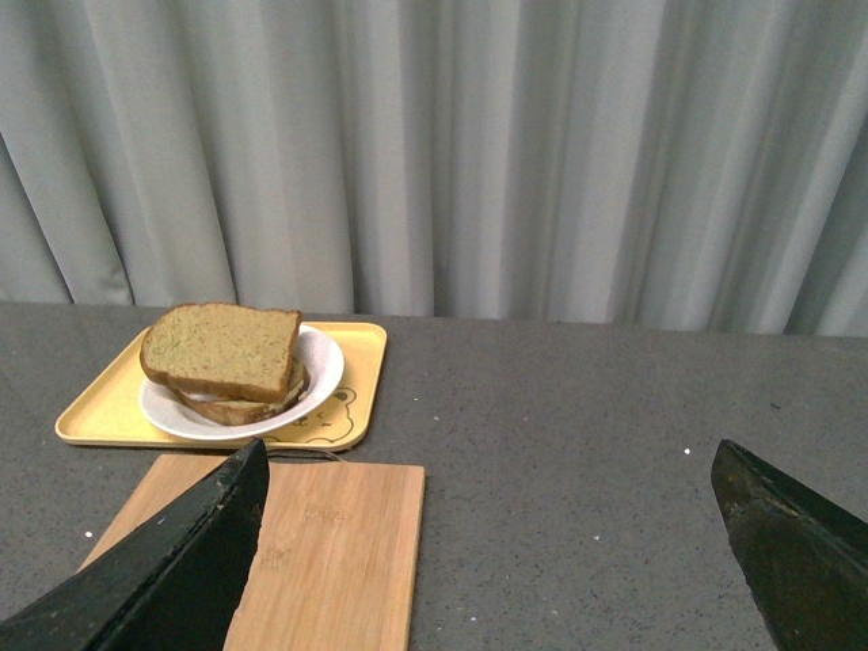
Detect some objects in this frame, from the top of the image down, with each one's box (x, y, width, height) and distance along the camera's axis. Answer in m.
1. gray curtain: [0, 0, 868, 335]; 0.630 m
2. sandwich: [140, 302, 171, 124]; 0.497 m
3. yellow tray: [56, 321, 331, 131]; 0.548 m
4. wooden cutting board: [84, 454, 341, 197]; 0.375 m

